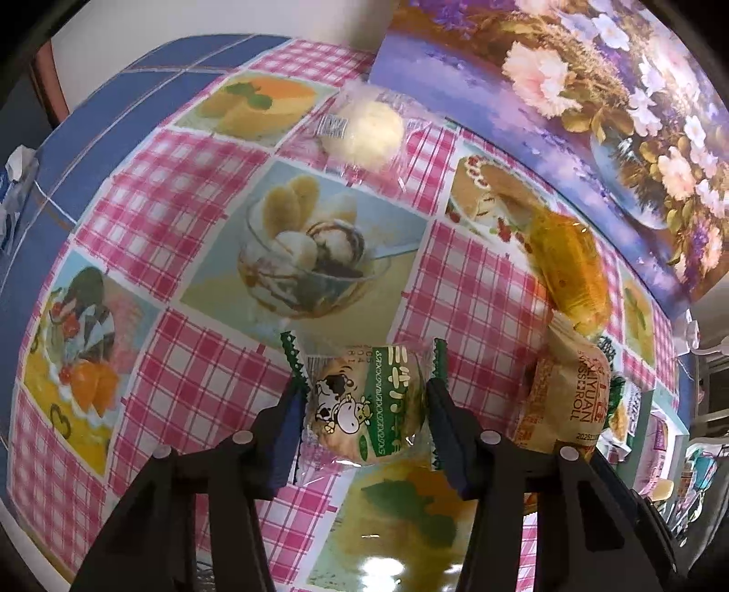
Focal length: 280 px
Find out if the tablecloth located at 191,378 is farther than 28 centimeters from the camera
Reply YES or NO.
NO
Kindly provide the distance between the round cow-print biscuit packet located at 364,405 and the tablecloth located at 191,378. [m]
Approx. 0.090 meters
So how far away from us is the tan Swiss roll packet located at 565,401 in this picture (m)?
Approx. 0.096 meters
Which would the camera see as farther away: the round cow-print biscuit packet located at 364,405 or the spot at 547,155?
The spot at 547,155
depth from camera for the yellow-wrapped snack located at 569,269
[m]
Approx. 0.158 meters
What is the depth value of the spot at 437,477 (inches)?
Approx. 5.2 inches
